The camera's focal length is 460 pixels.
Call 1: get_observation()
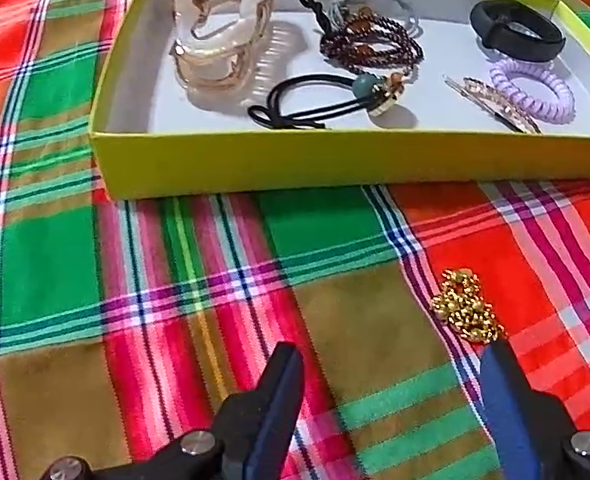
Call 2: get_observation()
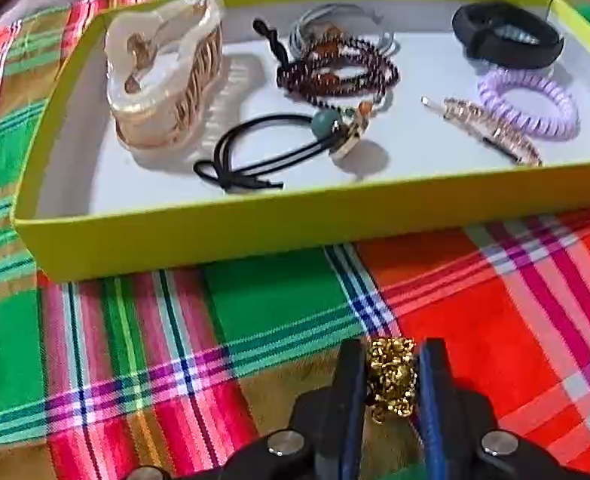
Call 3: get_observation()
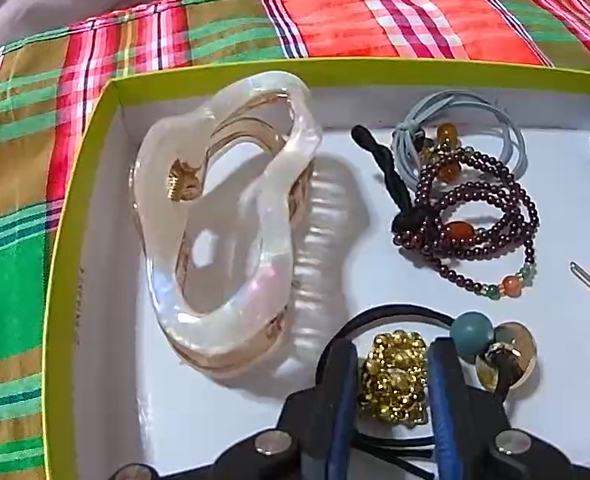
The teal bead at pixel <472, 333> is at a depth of 12.2 centimeters.
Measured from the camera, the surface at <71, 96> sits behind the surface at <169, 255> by 7.7 centimeters.
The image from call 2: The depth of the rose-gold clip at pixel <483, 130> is 18.9 centimeters.
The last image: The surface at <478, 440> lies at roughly 7.5 centimeters from the camera.
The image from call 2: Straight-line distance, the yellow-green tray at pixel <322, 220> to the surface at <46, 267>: 9.8 centimeters.
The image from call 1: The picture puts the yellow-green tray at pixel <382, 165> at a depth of 17.3 centimeters.
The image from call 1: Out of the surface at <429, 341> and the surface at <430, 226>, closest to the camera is the surface at <429, 341>.
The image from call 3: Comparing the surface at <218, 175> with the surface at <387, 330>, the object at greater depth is the surface at <218, 175>.
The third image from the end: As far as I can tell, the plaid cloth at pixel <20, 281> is 15.3 centimeters from the camera.
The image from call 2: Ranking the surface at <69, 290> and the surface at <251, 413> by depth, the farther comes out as the surface at <69, 290>.
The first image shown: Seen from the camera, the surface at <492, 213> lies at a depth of 18.2 centimeters.
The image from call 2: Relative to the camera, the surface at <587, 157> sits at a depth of 18.4 centimeters.
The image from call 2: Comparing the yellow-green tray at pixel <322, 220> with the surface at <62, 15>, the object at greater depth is the surface at <62, 15>.
